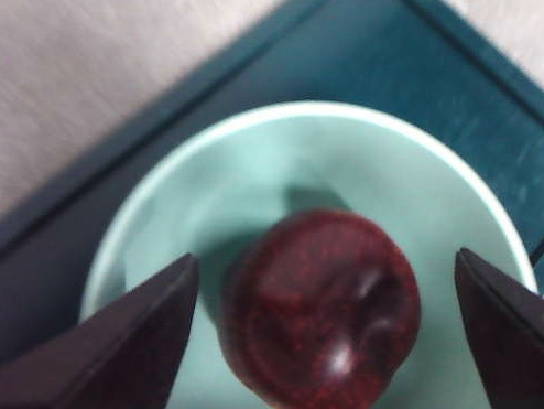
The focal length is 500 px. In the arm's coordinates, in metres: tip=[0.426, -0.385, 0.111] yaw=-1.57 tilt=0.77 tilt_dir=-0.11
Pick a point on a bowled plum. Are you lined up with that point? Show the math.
Bowled plum: pixel (321, 308)
Where the gripper would land if lowered straight down: (326, 275)
Gap right in the picture ≈ -0.002 m
Gap up in the picture ≈ -0.009 m
Picture right, in the arm's axes = (cos(yaw), sin(yaw)) = (cos(-1.57), sin(-1.57)) = (0.001, -1.000)
Picture up, in the arm's axes = (-sin(yaw), cos(yaw)) = (1.000, 0.001)
Move = gap right × picture right + gap up × picture up = -0.002 × (0.001, -1.000) + (-0.009) × (1.000, 0.001) = (-0.009, 0.002) m
New position = tip + move = (0.426, -0.385) + (-0.009, 0.002) = (0.417, -0.383) m
Length of the move = √((-0.009)² + 0.002²) = 0.009 m
Lined up (within 0.02 m)? 0.009 < 0.02, so yes
